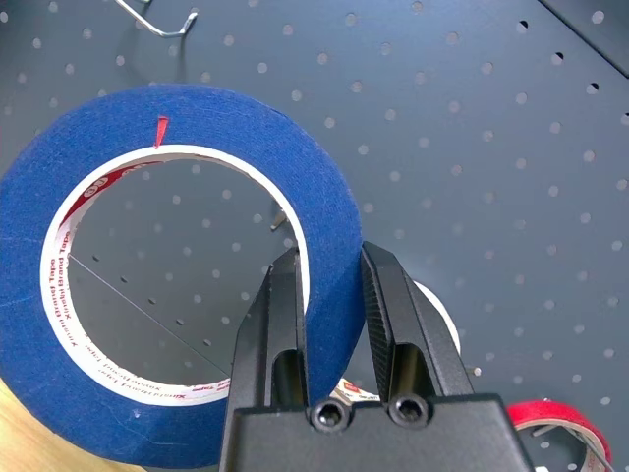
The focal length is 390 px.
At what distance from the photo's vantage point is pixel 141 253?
25.2cm

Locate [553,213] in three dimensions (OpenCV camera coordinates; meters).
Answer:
(0.136, -0.012, 0.213)

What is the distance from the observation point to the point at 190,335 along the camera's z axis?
10.01 inches

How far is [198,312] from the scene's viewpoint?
0.251 meters

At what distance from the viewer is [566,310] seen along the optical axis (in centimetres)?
22.0

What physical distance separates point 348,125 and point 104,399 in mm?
176

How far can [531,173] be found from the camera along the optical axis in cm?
21.1

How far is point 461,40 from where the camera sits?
0.206 m

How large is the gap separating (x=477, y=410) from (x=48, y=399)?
0.117 m

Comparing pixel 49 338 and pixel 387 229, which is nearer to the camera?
pixel 49 338

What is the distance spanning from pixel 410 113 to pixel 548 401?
7.39 inches

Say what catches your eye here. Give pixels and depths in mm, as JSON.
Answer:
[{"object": "small bare hook", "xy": [163, 33], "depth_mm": 229}]

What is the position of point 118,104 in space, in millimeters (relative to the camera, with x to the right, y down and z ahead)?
(-54, -37, 109)

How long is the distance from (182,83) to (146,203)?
0.254 ft

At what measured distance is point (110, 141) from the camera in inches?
4.32

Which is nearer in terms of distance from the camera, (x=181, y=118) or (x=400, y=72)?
(x=181, y=118)

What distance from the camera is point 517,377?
9.04 inches

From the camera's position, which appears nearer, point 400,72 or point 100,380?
point 100,380
